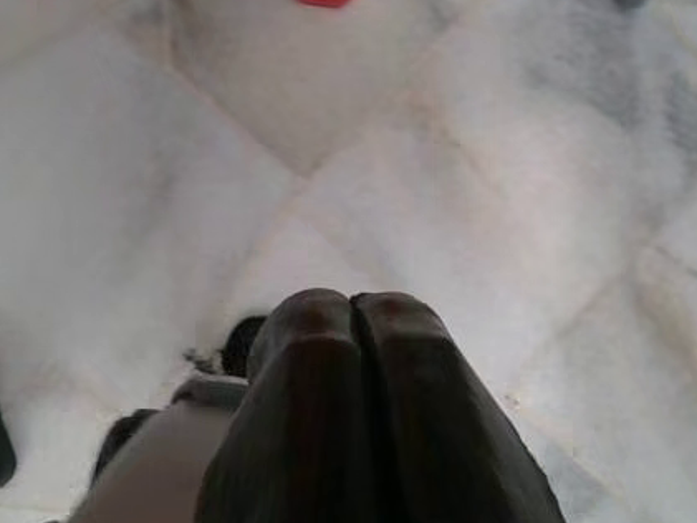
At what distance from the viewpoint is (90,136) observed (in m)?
0.616

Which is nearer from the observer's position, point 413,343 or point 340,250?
point 413,343

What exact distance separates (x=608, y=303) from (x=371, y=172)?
0.820ft

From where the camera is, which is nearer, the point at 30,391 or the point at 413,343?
the point at 413,343

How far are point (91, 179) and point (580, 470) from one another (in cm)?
53.0

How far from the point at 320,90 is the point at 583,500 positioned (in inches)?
17.77

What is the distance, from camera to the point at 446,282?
627 mm

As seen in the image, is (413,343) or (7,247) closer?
(413,343)

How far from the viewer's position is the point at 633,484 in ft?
2.073

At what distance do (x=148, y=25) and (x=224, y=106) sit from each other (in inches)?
4.10

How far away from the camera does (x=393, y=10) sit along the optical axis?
621mm

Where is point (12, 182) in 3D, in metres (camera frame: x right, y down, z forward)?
(-0.318, -0.074, 0.615)

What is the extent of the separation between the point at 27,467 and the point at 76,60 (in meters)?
0.388

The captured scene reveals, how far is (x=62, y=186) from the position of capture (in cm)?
61.6

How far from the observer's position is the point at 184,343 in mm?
616

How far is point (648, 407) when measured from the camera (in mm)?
634

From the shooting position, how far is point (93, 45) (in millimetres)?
615

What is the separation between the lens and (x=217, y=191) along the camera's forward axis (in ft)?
2.027

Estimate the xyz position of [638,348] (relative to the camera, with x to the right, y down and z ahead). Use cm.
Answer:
(26.7, 8.1, 63.4)

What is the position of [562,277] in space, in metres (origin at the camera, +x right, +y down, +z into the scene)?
(0.196, 0.015, 0.632)

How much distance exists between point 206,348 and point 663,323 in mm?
423
